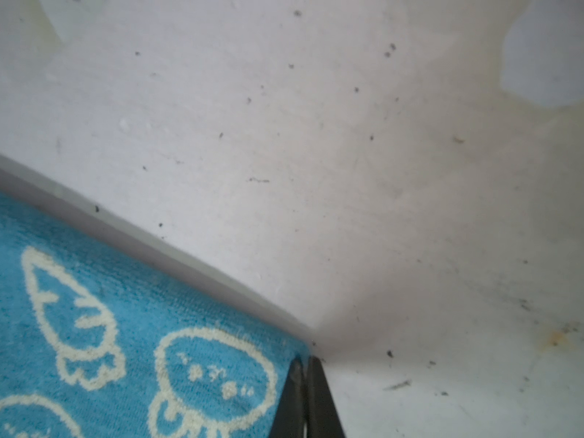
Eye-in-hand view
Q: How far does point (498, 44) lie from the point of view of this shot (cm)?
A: Roughly 7.3 centimetres
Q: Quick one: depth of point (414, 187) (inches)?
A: Roughly 3.3 inches
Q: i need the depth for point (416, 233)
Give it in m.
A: Roughly 0.085 metres
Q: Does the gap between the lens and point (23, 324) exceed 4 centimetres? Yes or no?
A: Yes
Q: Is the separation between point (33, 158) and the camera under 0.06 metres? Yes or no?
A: No
